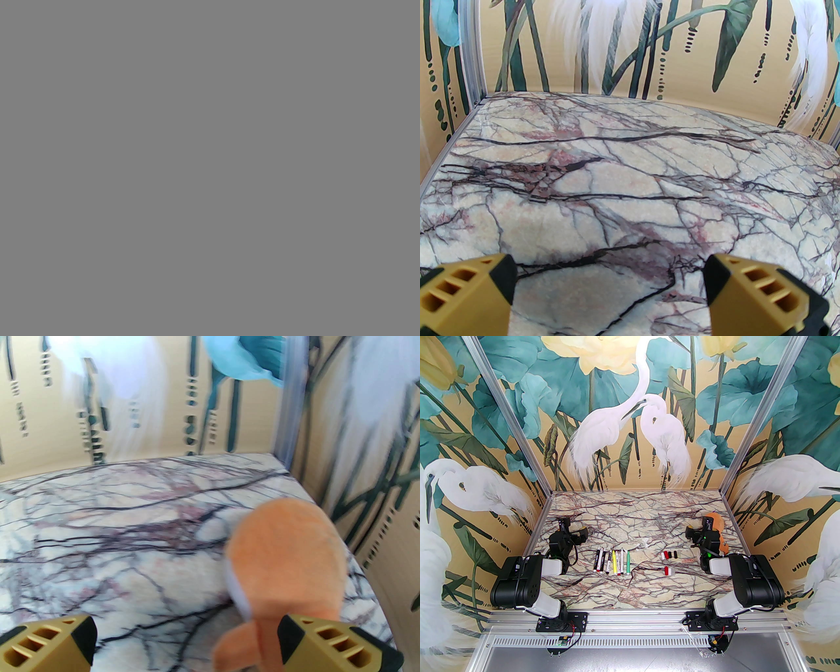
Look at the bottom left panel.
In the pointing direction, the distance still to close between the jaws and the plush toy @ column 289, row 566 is 4 centimeters.
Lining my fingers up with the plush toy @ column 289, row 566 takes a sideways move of 6 centimeters right.
